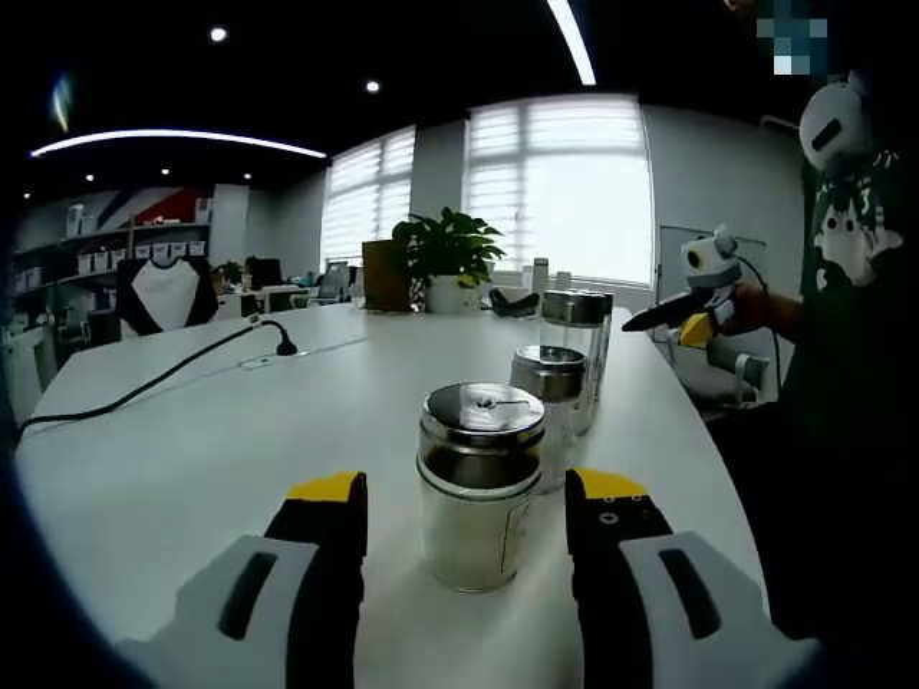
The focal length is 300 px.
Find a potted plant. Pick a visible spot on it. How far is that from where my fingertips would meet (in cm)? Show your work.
Where the fingertips would meet: pixel (463, 457), depth ≈ 12.4 cm
Potted plant: pixel (448, 250), depth ≈ 97.1 cm
Ahead = object depth − fingertip depth = 97.1 − 12.4 = 84.7 cm
Right of the fingertips ≈ -6.7 cm
Down from the fingertips ≈ -35.3 cm
Distance = √(ahead² + right² + down²) = √(84.7² + (-6.7)² + (-35.3)²) = 92.0 cm
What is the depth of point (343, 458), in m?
0.195
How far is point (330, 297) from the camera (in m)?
2.547
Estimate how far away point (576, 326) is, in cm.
22.1
